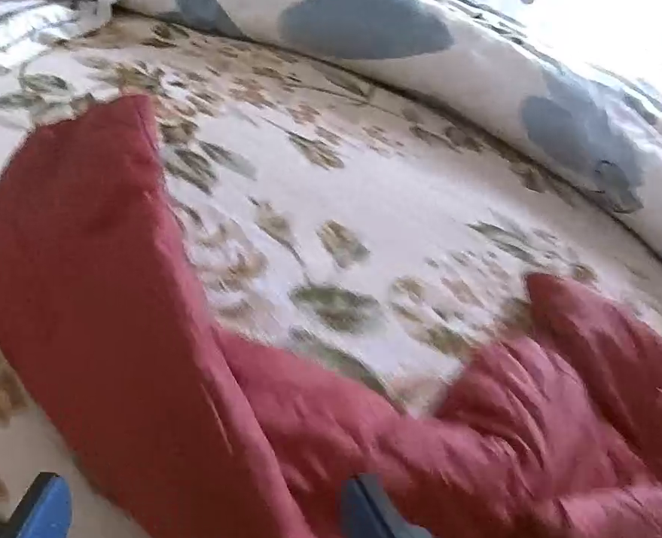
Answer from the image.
how far between the spot at <293, 81> and the spot at <544, 230>
(A) 1654 millimeters
(B) 579 millimeters
(C) 342 millimeters
(D) 978 millimeters

(C)

how far between the spot at <252, 65> and the spot at <514, 448>
(A) 260 millimeters
(B) 517 millimeters

(B)

how far between the spot at <527, 472> and the spot at <423, 0>
(A) 642 millimeters
(B) 426 millimeters

(A)

what is distance of the spot at <293, 81> to the camera
(A) 318 millimeters
(B) 185 millimeters
(C) 548 millimeters

(C)

Does the spot at <252, 65> sit beyond the 400 millimeters mark from the camera?
(A) Yes
(B) No

(A)

Answer this for the image: the spot at <527, 472> closer to the camera than the spot at <423, 0>?
(A) No
(B) Yes

(B)

